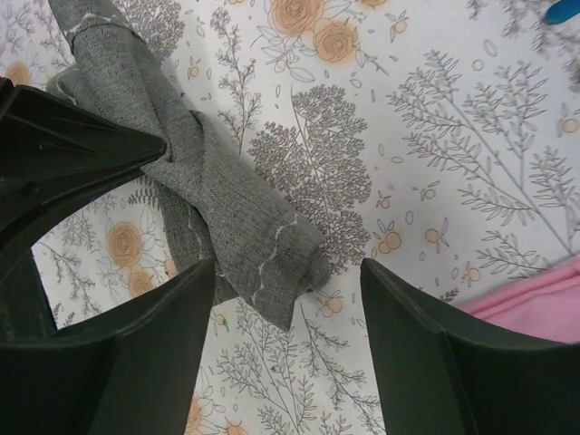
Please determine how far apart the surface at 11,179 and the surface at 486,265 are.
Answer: About 10.1 inches.
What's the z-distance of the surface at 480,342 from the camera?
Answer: It's roughly 2.5 inches from the lens.
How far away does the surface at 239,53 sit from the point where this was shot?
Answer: Around 10.6 inches.
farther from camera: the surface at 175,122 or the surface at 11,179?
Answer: The surface at 175,122 is the more distant one.
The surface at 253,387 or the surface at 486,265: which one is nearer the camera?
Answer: Closer: the surface at 486,265
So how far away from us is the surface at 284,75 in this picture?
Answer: Approximately 10.1 inches.
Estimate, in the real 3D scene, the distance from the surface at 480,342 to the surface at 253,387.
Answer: Roughly 9.4 inches.
